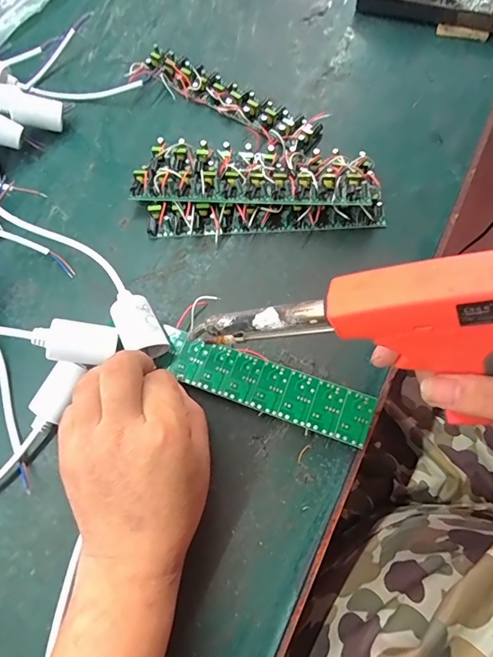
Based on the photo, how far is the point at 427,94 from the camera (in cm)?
42.2

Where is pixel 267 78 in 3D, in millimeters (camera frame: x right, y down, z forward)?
(22, -260, 439)

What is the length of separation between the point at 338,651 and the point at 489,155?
1.506m

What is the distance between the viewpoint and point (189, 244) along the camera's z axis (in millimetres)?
367

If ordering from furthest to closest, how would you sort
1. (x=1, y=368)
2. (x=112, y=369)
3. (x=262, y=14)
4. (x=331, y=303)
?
(x=262, y=14), (x=1, y=368), (x=112, y=369), (x=331, y=303)

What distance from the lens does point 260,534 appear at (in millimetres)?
282

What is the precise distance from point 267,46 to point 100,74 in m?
0.182

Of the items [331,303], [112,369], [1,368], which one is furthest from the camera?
[1,368]

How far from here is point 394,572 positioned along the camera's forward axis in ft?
0.984

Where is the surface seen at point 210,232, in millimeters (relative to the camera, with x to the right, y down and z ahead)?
(-32, -84, 370)

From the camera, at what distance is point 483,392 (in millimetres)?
225

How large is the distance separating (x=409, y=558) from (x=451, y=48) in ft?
1.606

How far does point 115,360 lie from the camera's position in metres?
0.247

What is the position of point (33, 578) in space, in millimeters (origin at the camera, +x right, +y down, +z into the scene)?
(-139, 163, 276)

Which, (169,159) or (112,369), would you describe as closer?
(112,369)

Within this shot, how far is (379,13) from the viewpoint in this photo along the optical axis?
0.460 metres

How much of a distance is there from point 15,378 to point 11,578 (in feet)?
0.449

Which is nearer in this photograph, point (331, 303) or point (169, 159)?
point (331, 303)

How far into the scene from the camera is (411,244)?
1.188ft

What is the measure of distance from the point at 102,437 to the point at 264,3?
510 millimetres

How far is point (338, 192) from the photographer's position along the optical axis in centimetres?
34.6

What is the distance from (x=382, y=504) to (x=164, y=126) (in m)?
0.429

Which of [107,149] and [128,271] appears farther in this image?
[107,149]
